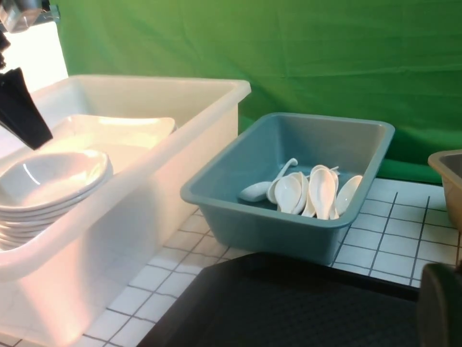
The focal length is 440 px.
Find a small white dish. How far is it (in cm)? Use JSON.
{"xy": [47, 177], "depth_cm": 54.3}
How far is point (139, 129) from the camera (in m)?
0.805
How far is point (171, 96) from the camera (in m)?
0.810
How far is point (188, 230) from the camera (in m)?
0.638
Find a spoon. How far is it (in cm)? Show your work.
Pixel: (287, 191)
Endpoints: (275, 194), (301, 194)
Apparent span = 301 - 275 = 26 px
Real span ≈ 4.0 cm
Depth = focal length * real span / apparent span = 440 * 4.0 / 26 = 67.7 cm
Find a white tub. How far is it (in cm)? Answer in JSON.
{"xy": [50, 282], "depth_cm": 41.1}
